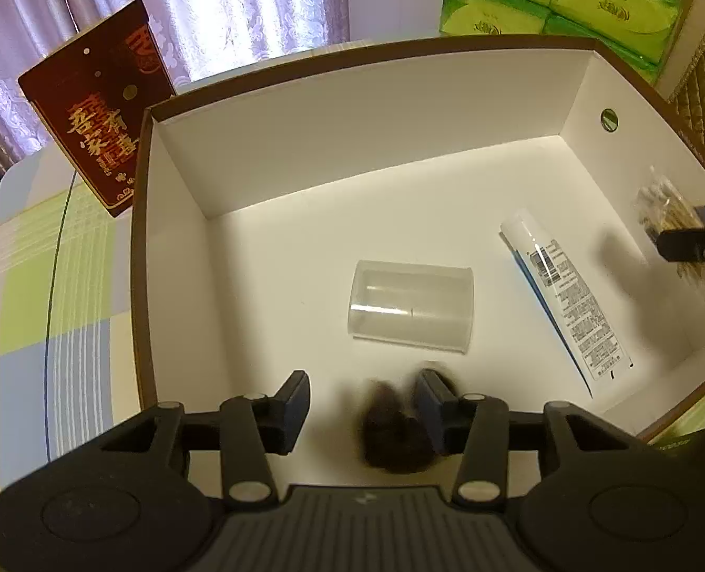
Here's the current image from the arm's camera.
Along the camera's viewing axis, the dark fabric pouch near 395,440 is 22 centimeters out.
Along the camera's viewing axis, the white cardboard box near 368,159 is 29 centimeters out.
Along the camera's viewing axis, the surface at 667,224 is 16 centimeters out.
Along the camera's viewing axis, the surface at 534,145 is 32 centimeters out.
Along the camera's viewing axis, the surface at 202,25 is 97 centimeters out.
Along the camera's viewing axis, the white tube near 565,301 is 23 centimeters out.
